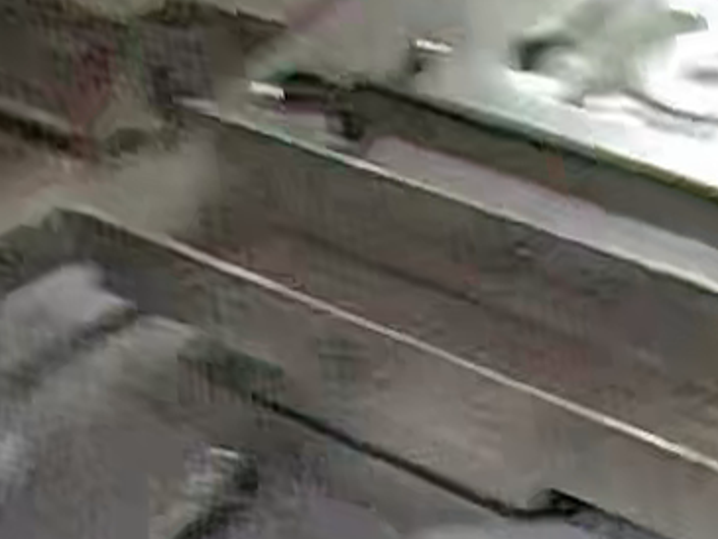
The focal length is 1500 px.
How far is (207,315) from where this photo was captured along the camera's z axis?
0.654 m

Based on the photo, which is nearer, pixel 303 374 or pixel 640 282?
pixel 640 282

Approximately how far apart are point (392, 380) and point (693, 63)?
0.583ft

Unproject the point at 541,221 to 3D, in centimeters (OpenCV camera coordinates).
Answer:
(6.6, -1.7, 54.4)

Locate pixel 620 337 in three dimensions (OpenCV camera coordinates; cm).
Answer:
(9.5, 2.4, 54.0)

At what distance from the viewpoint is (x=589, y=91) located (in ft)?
1.965

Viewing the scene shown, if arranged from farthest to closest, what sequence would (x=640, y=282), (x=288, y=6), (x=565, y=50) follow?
(x=288, y=6), (x=565, y=50), (x=640, y=282)

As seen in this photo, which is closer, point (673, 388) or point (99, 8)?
point (673, 388)

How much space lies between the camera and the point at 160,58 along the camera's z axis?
0.814 m

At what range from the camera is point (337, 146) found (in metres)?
0.604

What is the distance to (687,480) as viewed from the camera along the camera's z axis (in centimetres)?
52.8

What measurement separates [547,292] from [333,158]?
110mm

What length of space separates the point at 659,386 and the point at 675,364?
1.1 centimetres

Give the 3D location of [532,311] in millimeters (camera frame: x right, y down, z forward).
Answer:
(65, 16, 561)

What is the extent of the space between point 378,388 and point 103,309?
0.229m

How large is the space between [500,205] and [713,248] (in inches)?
3.26

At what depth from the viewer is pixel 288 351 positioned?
0.639 meters

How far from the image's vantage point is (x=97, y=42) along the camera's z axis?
825 mm

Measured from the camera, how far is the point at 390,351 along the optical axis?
0.596 metres

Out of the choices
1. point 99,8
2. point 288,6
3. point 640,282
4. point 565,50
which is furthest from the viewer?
point 99,8

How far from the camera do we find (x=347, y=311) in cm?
60.0

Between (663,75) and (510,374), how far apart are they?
146mm

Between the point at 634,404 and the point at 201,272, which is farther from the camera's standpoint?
the point at 201,272
